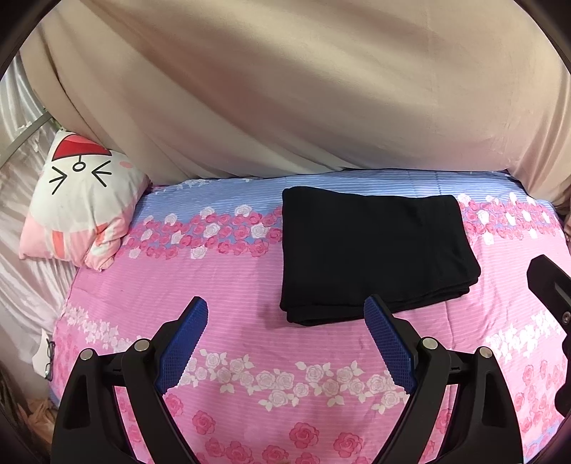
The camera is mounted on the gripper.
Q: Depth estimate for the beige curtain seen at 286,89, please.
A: 25.7 cm
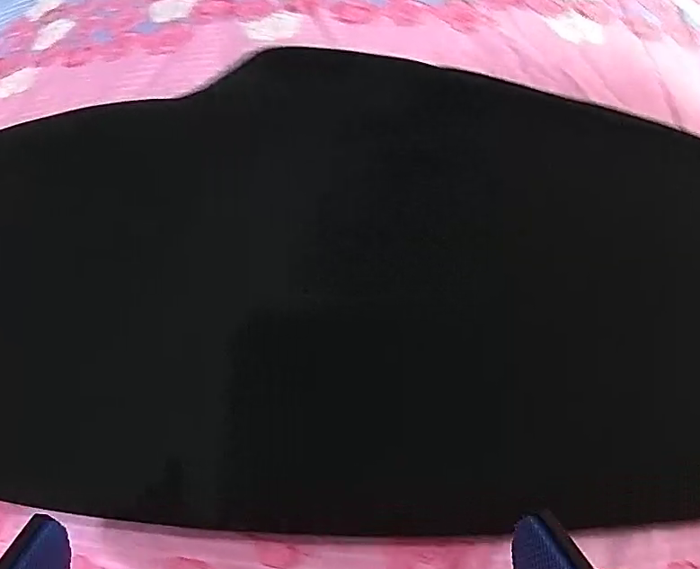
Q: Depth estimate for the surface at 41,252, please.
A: 25.5 cm
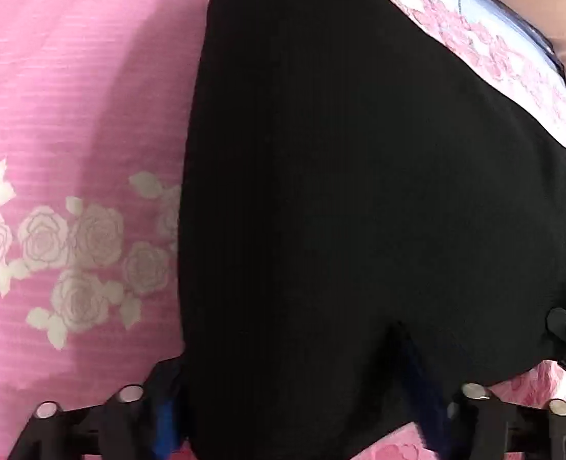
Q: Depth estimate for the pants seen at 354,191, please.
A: 11.0 cm
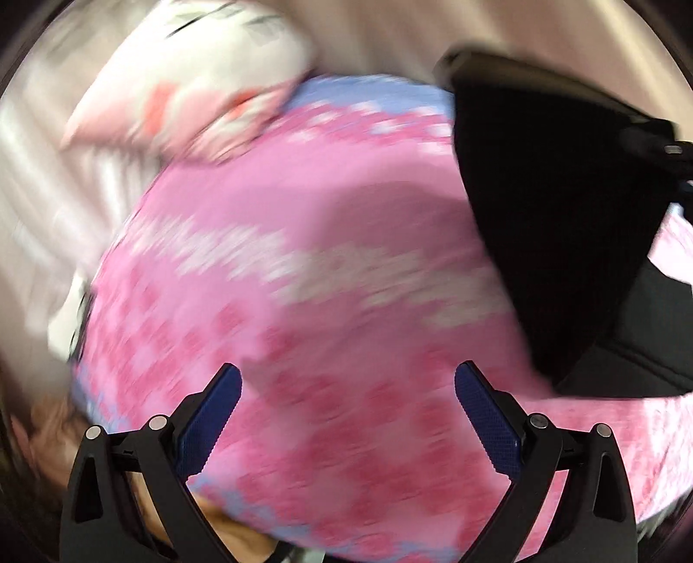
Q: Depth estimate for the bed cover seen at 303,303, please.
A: 25.0 cm
